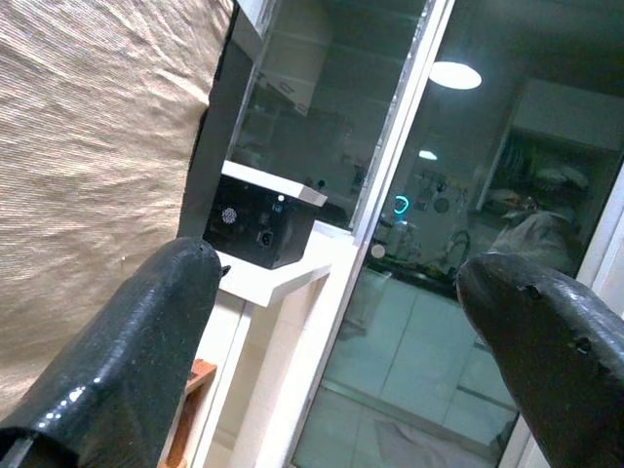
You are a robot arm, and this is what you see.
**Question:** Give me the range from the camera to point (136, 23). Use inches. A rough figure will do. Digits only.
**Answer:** 11

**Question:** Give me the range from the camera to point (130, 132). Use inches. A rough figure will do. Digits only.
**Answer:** 12

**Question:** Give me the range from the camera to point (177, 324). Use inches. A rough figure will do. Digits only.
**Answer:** 3

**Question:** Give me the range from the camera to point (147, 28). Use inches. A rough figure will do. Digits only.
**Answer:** 11

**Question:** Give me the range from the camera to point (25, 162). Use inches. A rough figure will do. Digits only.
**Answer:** 9

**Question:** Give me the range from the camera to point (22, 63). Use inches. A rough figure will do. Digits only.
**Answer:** 8

